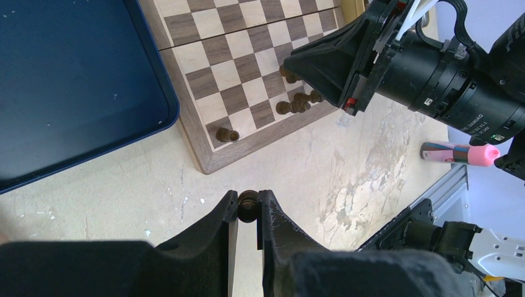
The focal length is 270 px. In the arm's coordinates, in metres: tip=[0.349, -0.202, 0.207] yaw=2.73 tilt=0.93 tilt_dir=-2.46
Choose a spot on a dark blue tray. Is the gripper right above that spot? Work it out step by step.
Dark blue tray: at (88, 98)
Spot straight below the gripper: (173, 166)
Offset right in the picture ≈ -0.083 m
Offset up in the picture ≈ 0.072 m
Picture right, in the arm's axes = (cos(yaw), sin(yaw)) = (cos(2.73), sin(2.73)) = (-0.916, 0.400)
Picture up, in the arm's axes = (-sin(yaw), cos(yaw)) = (-0.400, -0.916)
Move = offset right × picture right + offset up × picture up = -0.083 × (-0.916, 0.400) + 0.072 × (-0.400, -0.916) = (0.047, -0.099) m
Goal = tip + move = (0.349, -0.202) + (0.047, -0.099) = (0.396, -0.301) m
Distance to move = √(0.047² + (-0.099)²) = 0.110 m
Lined up (within 0.02 m)? 0.110 ≥ 0.02, so no
